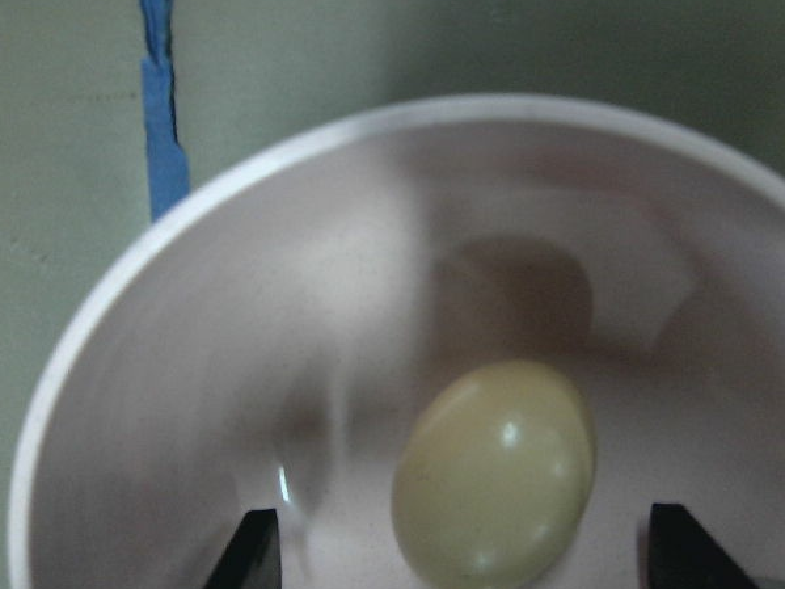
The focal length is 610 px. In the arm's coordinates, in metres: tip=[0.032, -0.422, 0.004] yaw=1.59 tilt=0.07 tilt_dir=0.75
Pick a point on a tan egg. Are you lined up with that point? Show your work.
Tan egg: pixel (494, 474)
Going straight down, the gripper lands at: (459, 523)
Gap right in the picture ≈ 0.005 m
Gap up in the picture ≈ 0.025 m
Picture right, in the arm's axes = (cos(yaw), sin(yaw)) = (cos(1.59), sin(1.59)) = (-0.019, 1.000)
Picture up, in the arm's axes = (-sin(yaw), cos(yaw)) = (-1.000, -0.019)
Move = gap right · picture right + gap up · picture up = 0.005 · (-0.019, 1.000) + 0.025 · (-1.000, -0.019) = (-0.025, 0.005) m
Target = tip + move = (0.032, -0.422) + (-0.025, 0.005) = (0.007, -0.417) m
Length of the move = √((-0.025)² + 0.005²) = 0.025 m
Lined up (within 0.02 m)? 0.025 ≥ 0.02, so no
